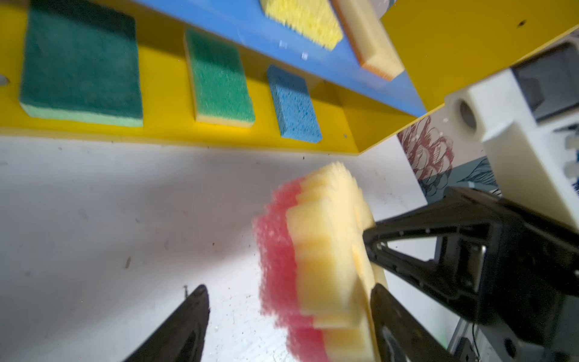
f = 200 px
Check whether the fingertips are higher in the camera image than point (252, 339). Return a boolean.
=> True
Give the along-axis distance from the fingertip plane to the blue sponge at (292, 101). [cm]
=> 28.1 centimeters
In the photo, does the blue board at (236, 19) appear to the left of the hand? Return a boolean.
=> True
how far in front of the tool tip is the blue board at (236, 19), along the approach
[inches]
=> 3.4 inches
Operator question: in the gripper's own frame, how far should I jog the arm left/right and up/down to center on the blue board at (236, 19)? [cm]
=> Left by 3.1 centimeters, up by 11.2 centimeters
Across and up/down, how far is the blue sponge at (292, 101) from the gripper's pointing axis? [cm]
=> Right by 0.7 centimeters, up by 4.2 centimeters
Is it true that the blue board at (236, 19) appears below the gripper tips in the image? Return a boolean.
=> False
